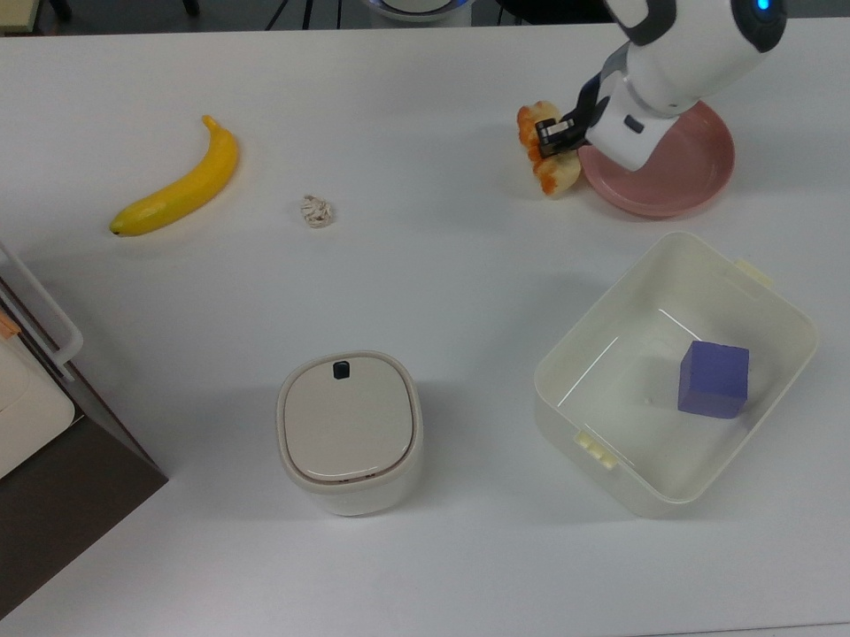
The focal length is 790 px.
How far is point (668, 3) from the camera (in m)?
0.67
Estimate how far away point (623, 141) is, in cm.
75.8
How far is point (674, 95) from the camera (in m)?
0.73
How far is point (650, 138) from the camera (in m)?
0.77
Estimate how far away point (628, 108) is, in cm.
75.5
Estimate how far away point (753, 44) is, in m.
0.65
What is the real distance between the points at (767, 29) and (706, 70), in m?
0.06
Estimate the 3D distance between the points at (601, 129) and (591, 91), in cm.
8.3
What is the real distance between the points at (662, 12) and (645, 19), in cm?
1.6
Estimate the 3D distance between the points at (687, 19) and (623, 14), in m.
0.06
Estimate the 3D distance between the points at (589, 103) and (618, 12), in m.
0.13
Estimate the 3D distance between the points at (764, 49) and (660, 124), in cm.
12.9
